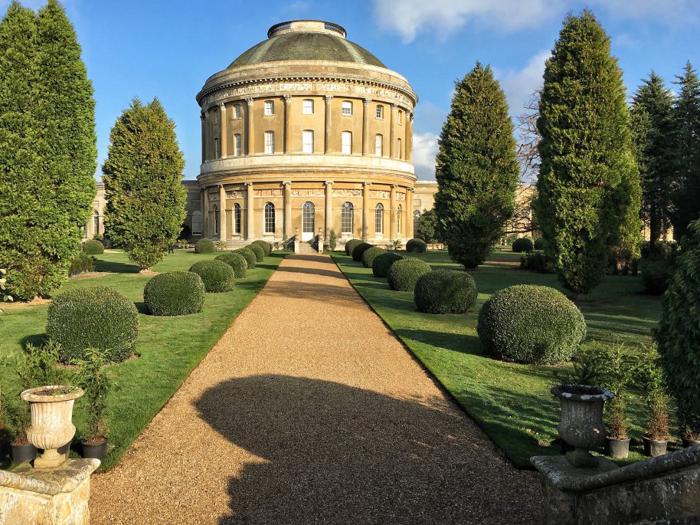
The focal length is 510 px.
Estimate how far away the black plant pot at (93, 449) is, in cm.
553.5
